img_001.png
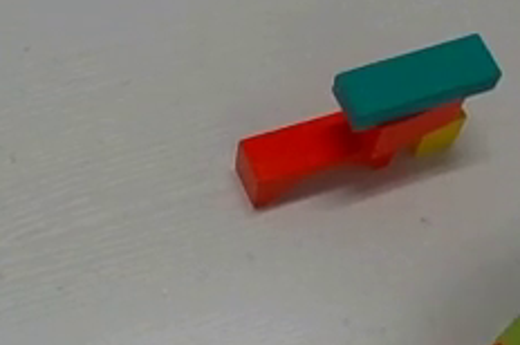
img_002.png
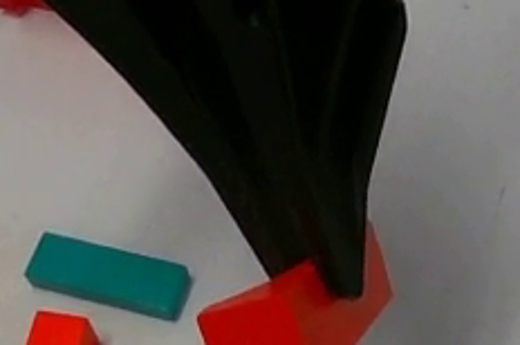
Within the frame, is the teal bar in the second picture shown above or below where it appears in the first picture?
below
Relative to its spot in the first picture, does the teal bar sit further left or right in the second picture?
left
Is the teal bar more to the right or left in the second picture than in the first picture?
left
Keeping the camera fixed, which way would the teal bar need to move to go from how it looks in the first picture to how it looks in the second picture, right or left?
left
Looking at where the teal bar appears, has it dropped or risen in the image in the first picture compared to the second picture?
risen
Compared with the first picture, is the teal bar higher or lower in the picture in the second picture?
lower
